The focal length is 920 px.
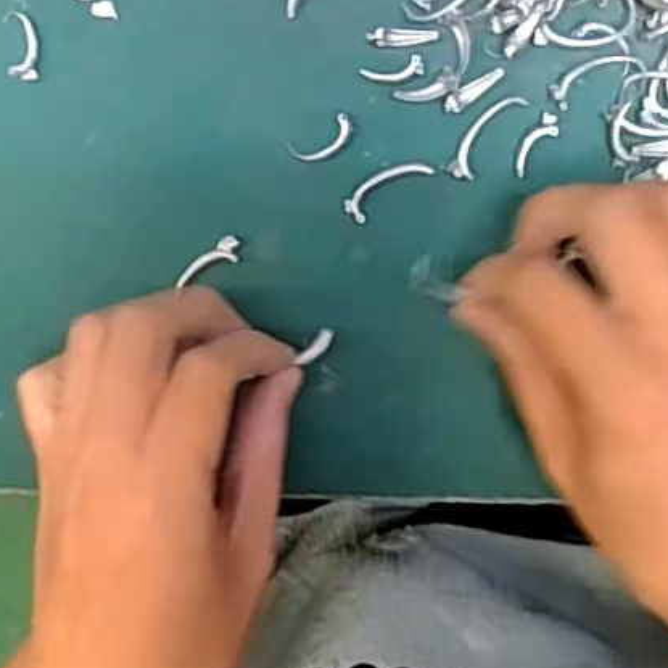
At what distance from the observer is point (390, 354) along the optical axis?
30.4 cm

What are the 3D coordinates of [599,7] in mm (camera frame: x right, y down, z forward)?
(85, -104, 285)

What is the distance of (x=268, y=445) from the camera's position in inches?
10.94

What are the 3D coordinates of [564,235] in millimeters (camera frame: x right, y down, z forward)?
(64, -28, 260)

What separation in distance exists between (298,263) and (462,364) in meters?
0.06

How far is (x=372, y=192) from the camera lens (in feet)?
0.96

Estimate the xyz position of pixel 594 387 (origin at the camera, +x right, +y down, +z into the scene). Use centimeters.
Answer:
(6.7, 1.2, 24.8)

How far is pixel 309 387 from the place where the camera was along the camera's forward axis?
0.30 m

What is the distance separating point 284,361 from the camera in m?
0.28

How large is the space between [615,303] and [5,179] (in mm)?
187

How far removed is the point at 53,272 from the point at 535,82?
0.542 ft

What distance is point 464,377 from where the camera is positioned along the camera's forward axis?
12.10 inches

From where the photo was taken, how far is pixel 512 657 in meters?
0.30

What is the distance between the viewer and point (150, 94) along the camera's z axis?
28.6 centimetres

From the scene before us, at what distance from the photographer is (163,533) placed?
0.24 metres

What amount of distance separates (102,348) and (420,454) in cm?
11.4
